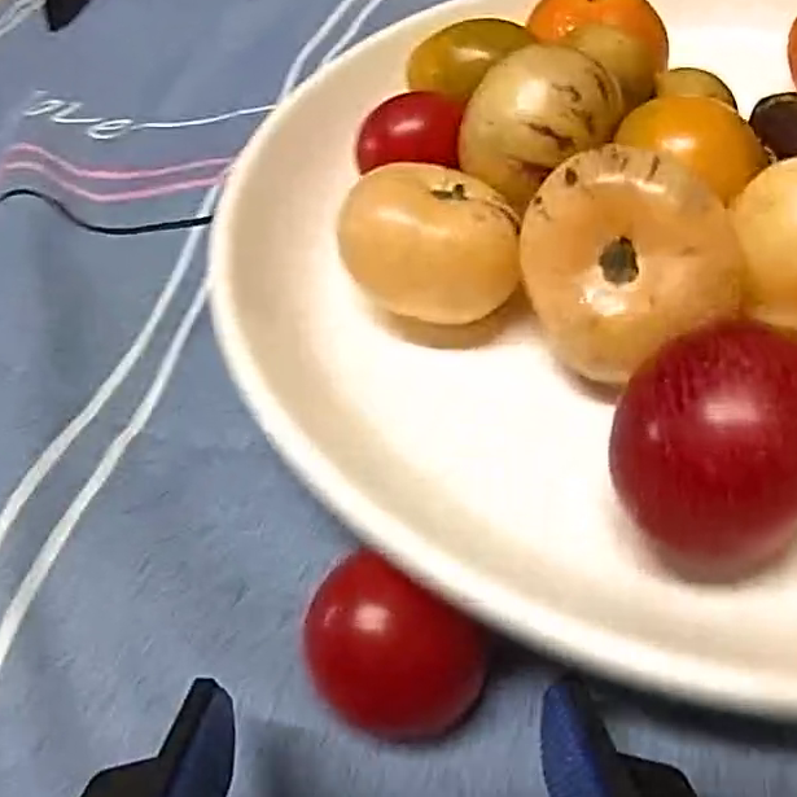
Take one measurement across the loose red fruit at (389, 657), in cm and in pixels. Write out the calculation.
Actual span ~ 3.1 cm
Endpoints: (309, 602), (470, 714)
Apparent span = sqrt((470 - 309)**2 + (714 - 602)**2) = 196 px
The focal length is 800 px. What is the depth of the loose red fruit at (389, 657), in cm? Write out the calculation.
Distance from the camera = focal length * actual span / apparent span = 800 * 3.1 / 196 = 12.7 cm
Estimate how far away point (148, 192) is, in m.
0.254
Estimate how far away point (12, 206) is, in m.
0.252
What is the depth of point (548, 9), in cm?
20.3
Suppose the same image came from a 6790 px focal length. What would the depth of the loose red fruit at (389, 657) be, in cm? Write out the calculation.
Distance from the camera = focal length * actual span / apparent span = 6790 * 3.1 / 196 = 107.4 cm
